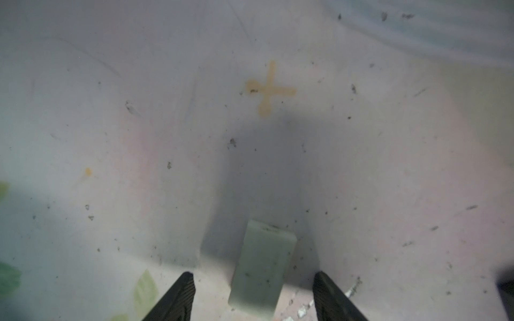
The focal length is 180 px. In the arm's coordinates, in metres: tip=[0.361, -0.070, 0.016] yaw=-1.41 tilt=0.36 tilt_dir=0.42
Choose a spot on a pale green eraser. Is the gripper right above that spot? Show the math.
Pale green eraser: pixel (261, 266)
Spot straight below the gripper: (252, 270)
Gap right in the image ≈ 0.006 m
Gap up in the image ≈ 0.005 m
Image right, in the arm's axes = (cos(yaw), sin(yaw)) = (cos(-1.41), sin(-1.41)) = (0.160, -0.987)
Image up, in the arm's axes = (-sin(yaw), cos(yaw)) = (0.987, 0.160)
Move = gap right × image right + gap up × image up = 0.006 × (0.160, -0.987) + 0.005 × (0.987, 0.160) = (0.006, -0.005) m
New position = tip + move = (0.361, -0.070) + (0.006, -0.005) = (0.367, -0.075) m
Length of the move = √(0.006² + (-0.005)²) = 0.008 m
Lined up (within 0.02 m)? 0.008 < 0.02, so yes
